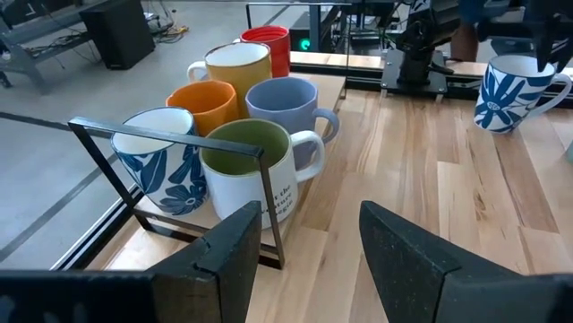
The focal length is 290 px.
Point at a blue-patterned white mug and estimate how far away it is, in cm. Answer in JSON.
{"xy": [514, 84], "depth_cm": 42.5}
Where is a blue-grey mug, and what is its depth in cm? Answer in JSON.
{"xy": [281, 99], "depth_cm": 38.8}
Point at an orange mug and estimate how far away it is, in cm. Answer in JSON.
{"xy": [206, 98], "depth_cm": 39.5}
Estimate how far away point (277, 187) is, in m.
0.286
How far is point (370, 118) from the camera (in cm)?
54.9
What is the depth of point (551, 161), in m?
0.429
